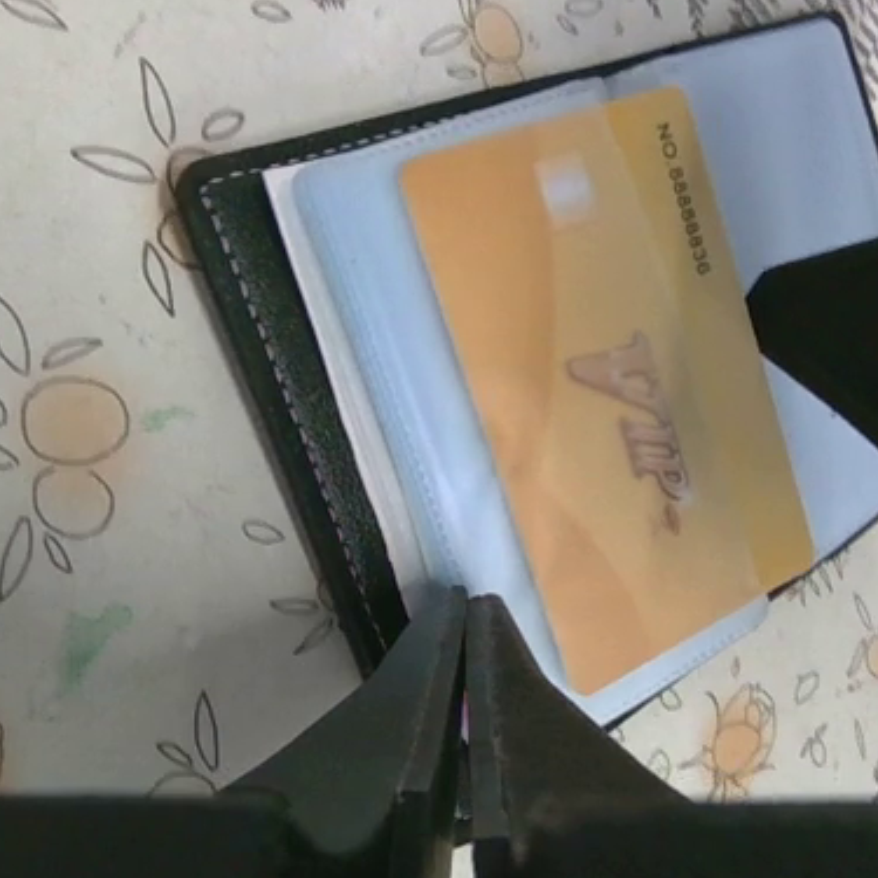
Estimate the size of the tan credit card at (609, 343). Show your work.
True size ≈ 8.4 cm
Edges: (536, 124), (704, 628)
Size in pixels = √((704 − 536)² + (628 − 124)²) = 531 px
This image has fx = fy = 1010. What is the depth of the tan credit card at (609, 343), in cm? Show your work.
Distance = focal length × true size ÷ size in pixels = 1010 × 8.4 ÷ 531 = 16.0 cm
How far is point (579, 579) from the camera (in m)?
0.156
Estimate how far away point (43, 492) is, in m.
0.122
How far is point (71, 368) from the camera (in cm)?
12.4
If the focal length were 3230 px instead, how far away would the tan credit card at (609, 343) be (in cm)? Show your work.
Distance = focal length × true size ÷ size in pixels = 3230 × 8.4 ÷ 531 = 51.1 cm
